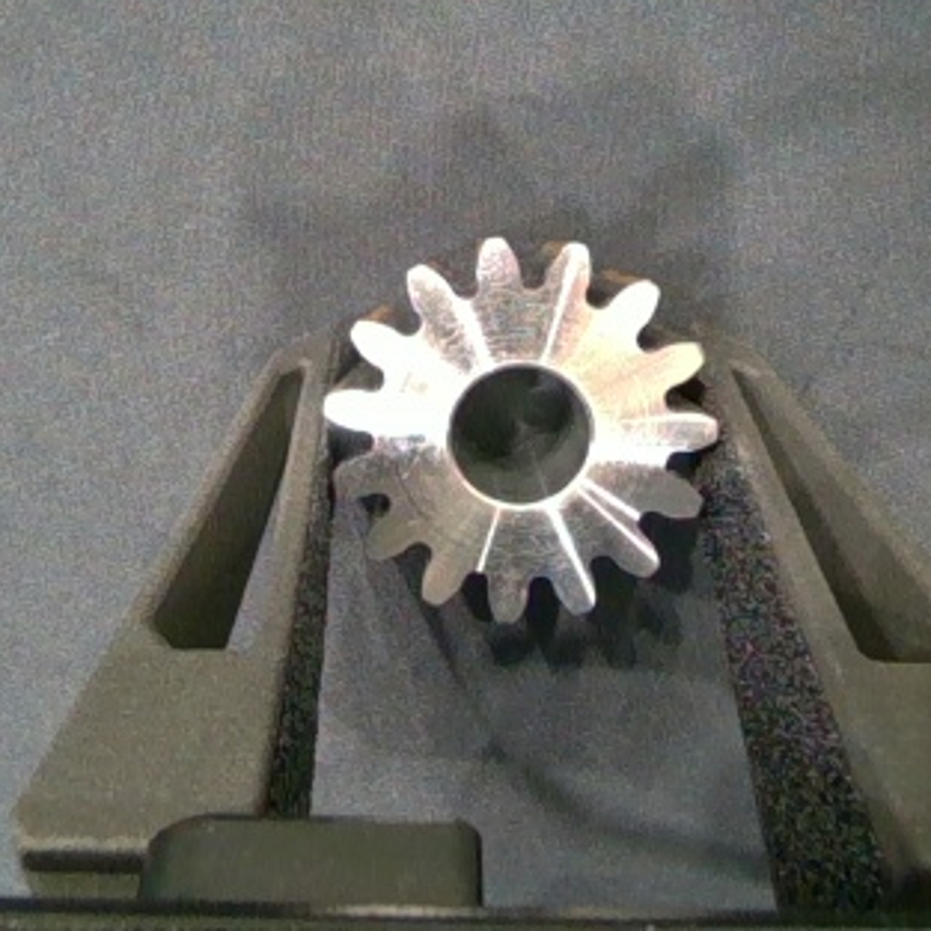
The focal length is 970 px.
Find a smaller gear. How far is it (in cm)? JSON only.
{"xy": [519, 426], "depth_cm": 11.3}
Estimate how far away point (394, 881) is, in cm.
6.0
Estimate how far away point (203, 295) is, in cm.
12.7
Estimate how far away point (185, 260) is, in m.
0.126
